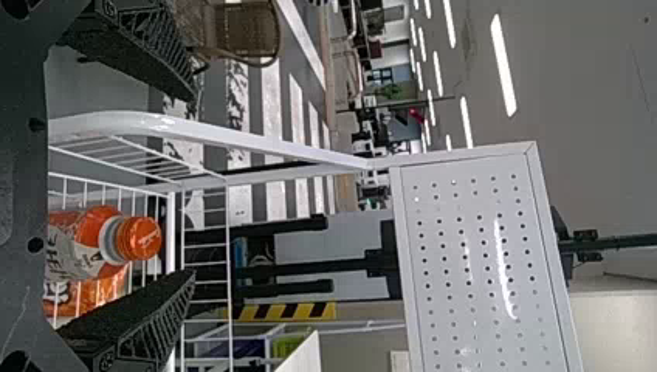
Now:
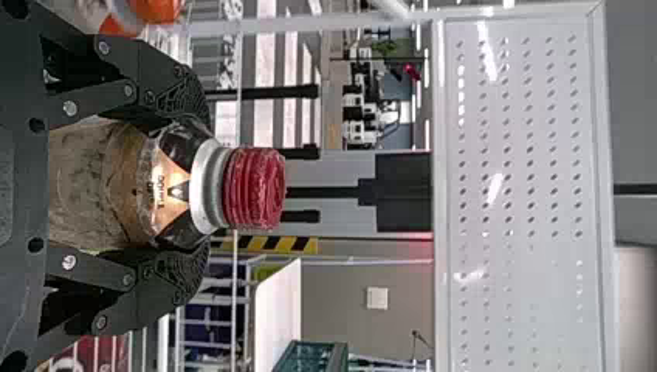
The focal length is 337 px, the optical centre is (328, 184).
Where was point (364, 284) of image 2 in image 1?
[387, 348]
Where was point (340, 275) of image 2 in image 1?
[361, 339]
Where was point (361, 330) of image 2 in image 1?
out of view
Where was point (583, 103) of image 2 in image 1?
[532, 233]
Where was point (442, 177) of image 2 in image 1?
[412, 311]
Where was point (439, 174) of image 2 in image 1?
[409, 308]
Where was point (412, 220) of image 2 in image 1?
hidden
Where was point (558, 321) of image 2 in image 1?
out of view
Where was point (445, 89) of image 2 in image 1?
[406, 227]
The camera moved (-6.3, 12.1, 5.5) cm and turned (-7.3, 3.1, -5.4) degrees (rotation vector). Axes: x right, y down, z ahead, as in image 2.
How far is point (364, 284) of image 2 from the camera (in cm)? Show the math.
Same point in image 1: (387, 348)
Lens distortion: small
Corrected for the turn = (387, 348) rotated by (7.3, -3.1, 5.4) degrees = (353, 301)
Shift in y = 301 − 284 = 17 px
Pixels from centre = 301 − 184 = 117 px
Depth = (focal length × move down − pixels from centre × move ahead) ÷ shift = (337 × 12.1 − 117 × 5.5) ÷ 17 = (4077.7 − 643.5) ÷ 17 = 3434.2 ÷ 17 = 202.0 cm
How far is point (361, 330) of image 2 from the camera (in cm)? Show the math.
Same point in image 1: out of view, so can't triangulate
Depth ≈ 198.6 cm
